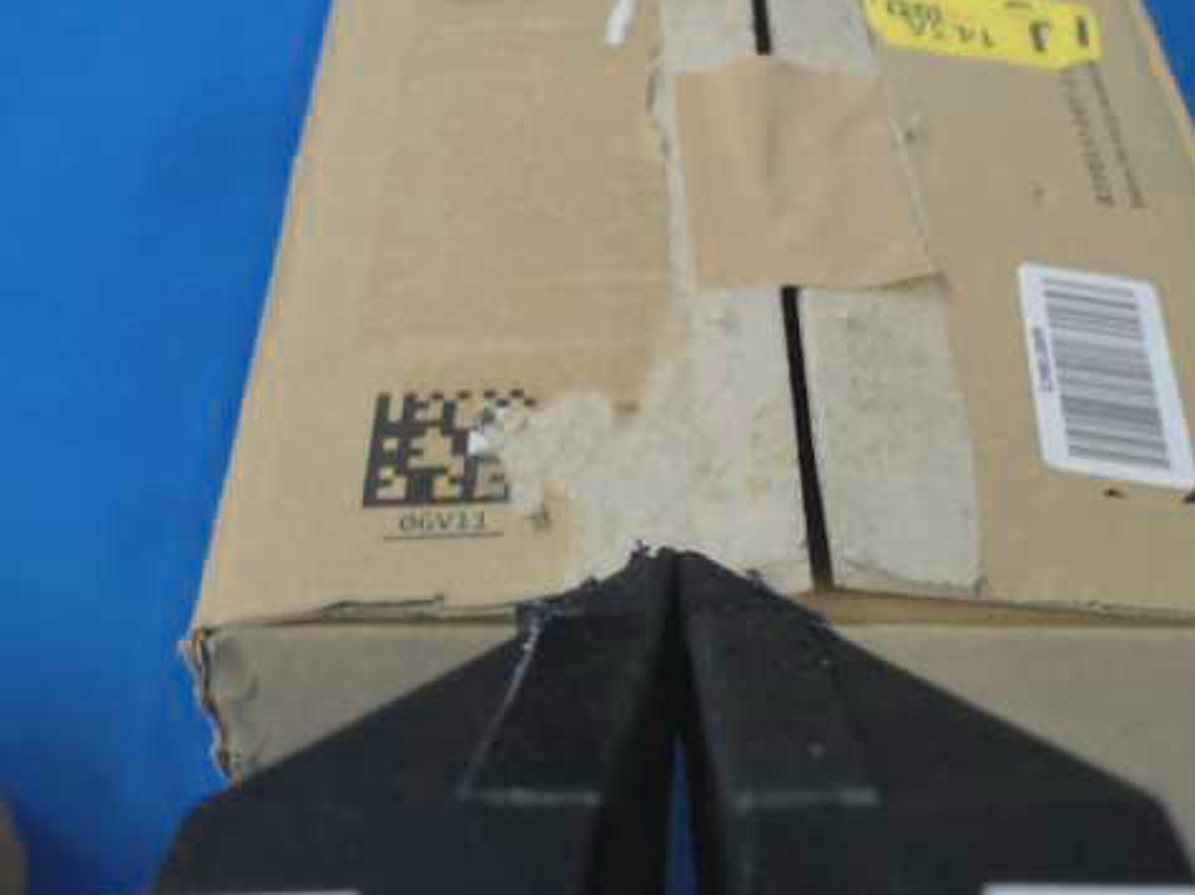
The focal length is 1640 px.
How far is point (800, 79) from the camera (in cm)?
37.3
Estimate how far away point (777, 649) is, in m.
0.130
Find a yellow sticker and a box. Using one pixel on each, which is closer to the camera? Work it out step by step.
Yellow sticker: at (946, 16), depth ≈ 40.1 cm
Box: at (626, 273), depth ≈ 32.6 cm
Depths: 32.6 < 40.1
Closer to the camera: box
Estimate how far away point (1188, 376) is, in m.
0.321
